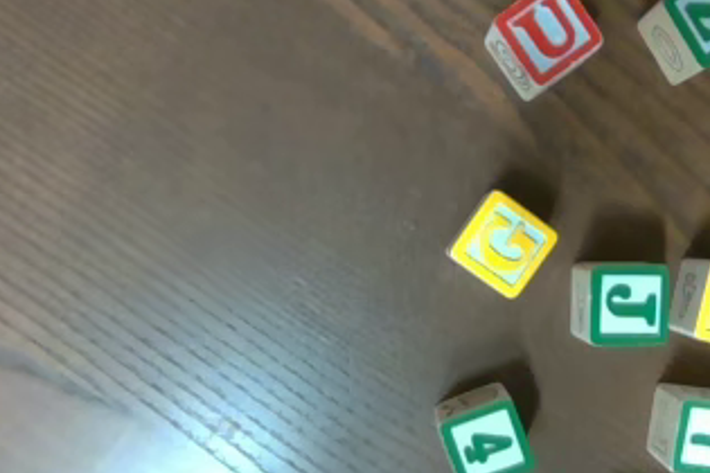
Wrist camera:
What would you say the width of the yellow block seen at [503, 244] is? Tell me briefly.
Something like 30 millimetres.
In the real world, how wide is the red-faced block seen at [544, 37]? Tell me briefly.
Approximately 34 millimetres.
